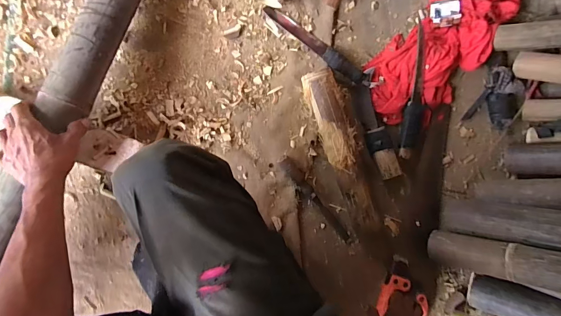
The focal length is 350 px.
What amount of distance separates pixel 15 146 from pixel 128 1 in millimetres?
303

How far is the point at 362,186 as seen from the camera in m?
0.706

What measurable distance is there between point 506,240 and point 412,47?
433 millimetres

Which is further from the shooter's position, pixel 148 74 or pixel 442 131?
pixel 442 131

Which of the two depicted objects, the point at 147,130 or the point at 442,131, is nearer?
the point at 147,130

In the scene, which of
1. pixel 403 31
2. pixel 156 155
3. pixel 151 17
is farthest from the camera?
pixel 403 31

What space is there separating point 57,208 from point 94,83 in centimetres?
23.2

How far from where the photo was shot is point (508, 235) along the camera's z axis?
2.202 feet

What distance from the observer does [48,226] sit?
43.3 centimetres

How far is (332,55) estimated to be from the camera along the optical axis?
730 millimetres

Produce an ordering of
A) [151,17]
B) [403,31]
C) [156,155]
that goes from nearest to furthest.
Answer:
[156,155] < [151,17] < [403,31]

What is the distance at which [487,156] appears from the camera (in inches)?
32.00

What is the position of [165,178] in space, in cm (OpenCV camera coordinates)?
(-13.6, 2.4, 40.9)

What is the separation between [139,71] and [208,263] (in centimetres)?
44.3

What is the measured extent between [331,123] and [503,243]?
40.0 cm

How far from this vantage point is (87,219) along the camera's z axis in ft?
2.203

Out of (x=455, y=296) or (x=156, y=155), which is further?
(x=455, y=296)

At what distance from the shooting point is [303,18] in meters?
0.732

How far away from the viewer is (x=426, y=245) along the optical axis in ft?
2.468

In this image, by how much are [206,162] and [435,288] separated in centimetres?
63.6

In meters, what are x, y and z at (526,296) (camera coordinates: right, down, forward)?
(0.490, 0.275, 0.691)

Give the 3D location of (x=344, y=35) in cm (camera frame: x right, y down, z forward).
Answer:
(14.0, -26.6, 75.2)

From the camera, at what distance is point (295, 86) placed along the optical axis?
727 mm
